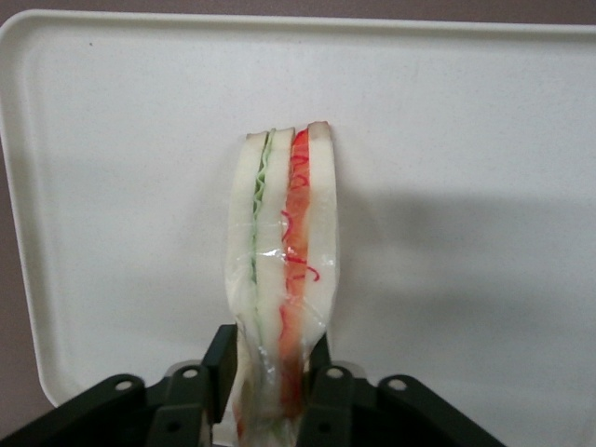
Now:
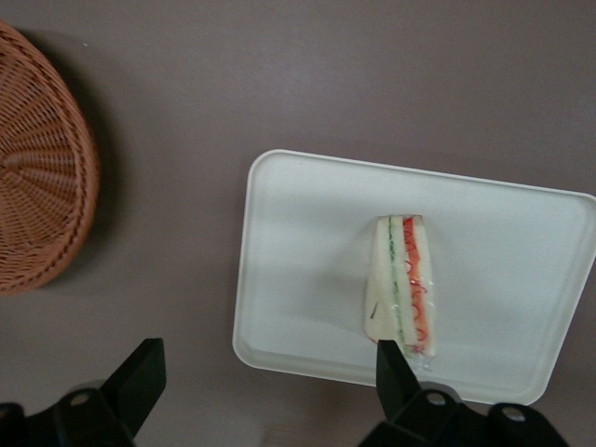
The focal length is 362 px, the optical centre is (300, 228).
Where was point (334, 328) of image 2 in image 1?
hidden
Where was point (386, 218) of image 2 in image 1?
[259, 136]
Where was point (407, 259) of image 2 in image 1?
[284, 208]
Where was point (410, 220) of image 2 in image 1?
[304, 133]
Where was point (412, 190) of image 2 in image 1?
[304, 73]
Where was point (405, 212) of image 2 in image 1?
[298, 121]
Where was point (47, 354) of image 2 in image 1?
out of view
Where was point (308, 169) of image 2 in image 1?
[105, 54]
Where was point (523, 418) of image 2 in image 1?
on the gripper
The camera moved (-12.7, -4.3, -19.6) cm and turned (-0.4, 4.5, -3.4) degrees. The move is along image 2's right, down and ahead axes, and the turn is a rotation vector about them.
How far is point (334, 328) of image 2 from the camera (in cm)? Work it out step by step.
Same point in image 1: hidden, so can't triangulate
Estimated depth ≈ 43.2 cm
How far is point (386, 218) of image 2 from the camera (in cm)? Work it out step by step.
Same point in image 1: (259, 136)
Lens distortion: small
Corrected for the turn = (259, 136) rotated by (0.4, -4.5, 3.4) degrees = (236, 129)
Shift in x = 236 - 386 = -150 px
Pixels from centre = 236 - 300 = -64 px
Depth = (focal length × move right - pixels from centre × move ahead) / shift = (362 × (-12.7) - (-64) × (-19.6)) / (-150) = (-4597.4 - 1254.4) / (-150) = -5851.8 / (-150) = 39.0 cm
